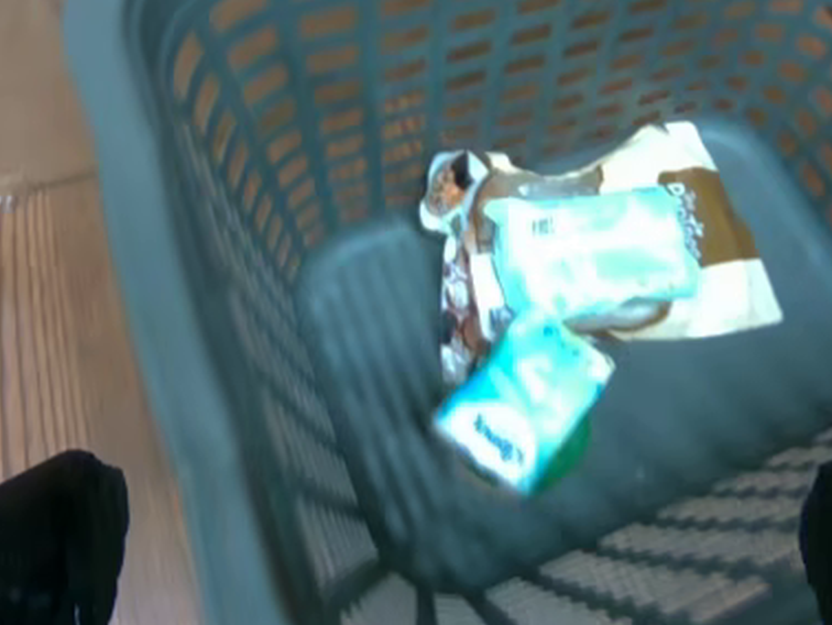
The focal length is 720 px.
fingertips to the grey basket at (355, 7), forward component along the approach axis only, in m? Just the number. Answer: 0.254
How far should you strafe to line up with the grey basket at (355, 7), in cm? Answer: left by 4.5
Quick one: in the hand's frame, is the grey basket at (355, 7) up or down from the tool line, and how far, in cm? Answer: up by 2.6
